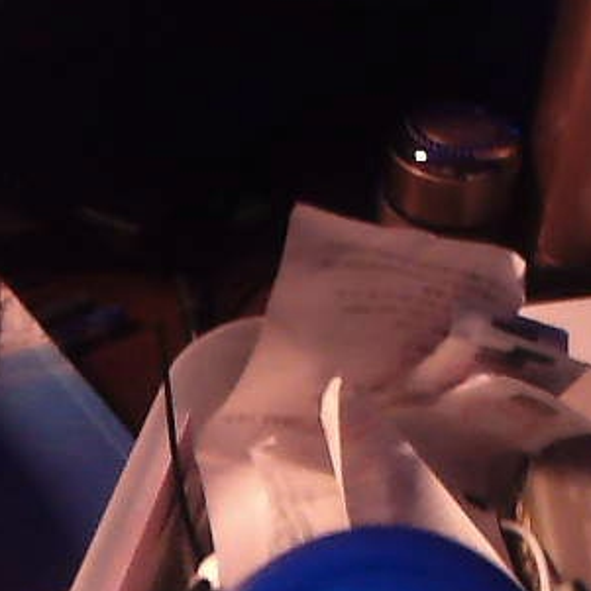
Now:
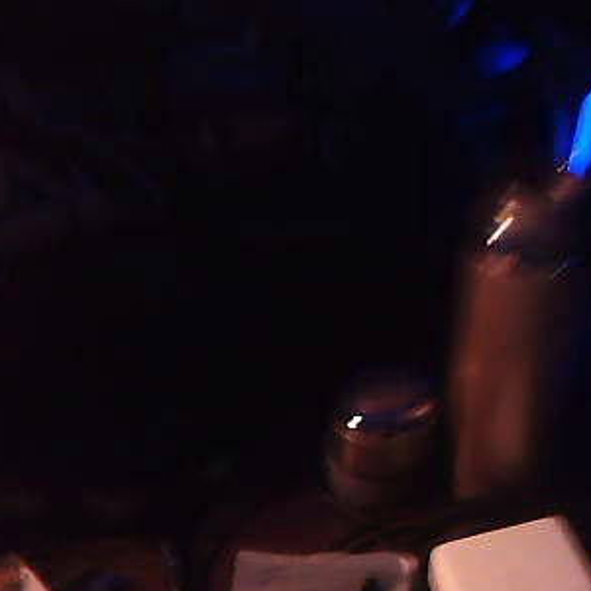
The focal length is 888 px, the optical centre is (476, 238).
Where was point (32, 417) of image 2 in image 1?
[24, 137]
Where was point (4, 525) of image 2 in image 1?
out of view
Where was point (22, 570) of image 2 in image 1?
[3, 292]
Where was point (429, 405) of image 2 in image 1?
[512, 149]
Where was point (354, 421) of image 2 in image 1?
[418, 154]
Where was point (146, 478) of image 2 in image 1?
[161, 205]
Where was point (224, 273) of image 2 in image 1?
[259, 22]
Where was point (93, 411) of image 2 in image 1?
[98, 136]
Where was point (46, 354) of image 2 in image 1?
[44, 78]
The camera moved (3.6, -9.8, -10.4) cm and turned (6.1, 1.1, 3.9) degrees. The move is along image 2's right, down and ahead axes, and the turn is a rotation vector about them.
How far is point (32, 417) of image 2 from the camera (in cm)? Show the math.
Same point in image 1: (24, 137)
Lens distortion: small
Without the rotation = (24, 137) rotated by (-6.1, -1.1, -3.9) degrees = (2, 263)
Parallax in y = 263 − 417 = -154 px
Pixels from centre = 263 − 238 = 25 px
Depth = (focal length × move down − pixels from centre × move ahead) ÷ parallax = (888 × (-9.8) − 25 × (-10.4)) ÷ (-154) = (-8702.4 − (-260)) ÷ (-154) = -8442.4 ÷ (-154) = 54.8 cm
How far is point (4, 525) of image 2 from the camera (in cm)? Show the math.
Same point in image 1: out of view, so can't triangulate
Depth by eye ≈ 49.3 cm
